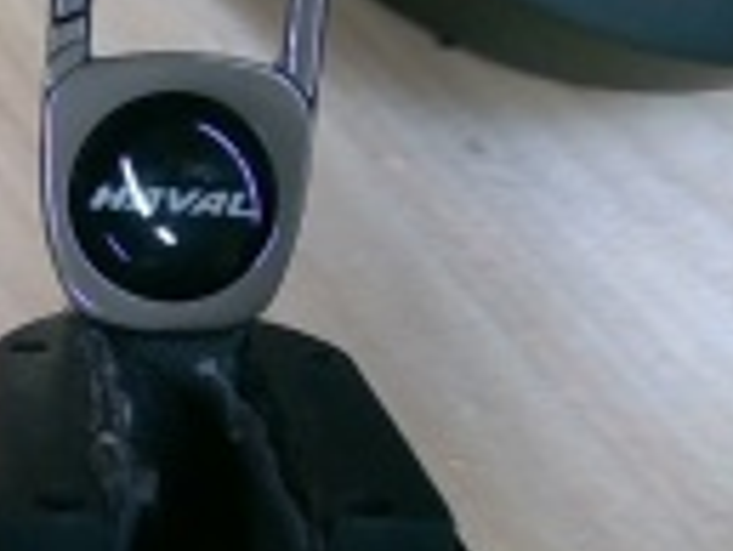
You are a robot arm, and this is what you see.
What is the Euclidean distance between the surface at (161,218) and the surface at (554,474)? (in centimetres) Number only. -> 12.4
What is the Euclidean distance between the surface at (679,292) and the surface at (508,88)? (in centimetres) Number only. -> 4.0
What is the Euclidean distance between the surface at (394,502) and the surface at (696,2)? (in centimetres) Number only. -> 13.9
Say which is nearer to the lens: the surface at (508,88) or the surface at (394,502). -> surface at (394,502)
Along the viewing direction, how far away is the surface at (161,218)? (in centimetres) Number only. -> 8.5
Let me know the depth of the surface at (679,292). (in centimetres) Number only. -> 20.0
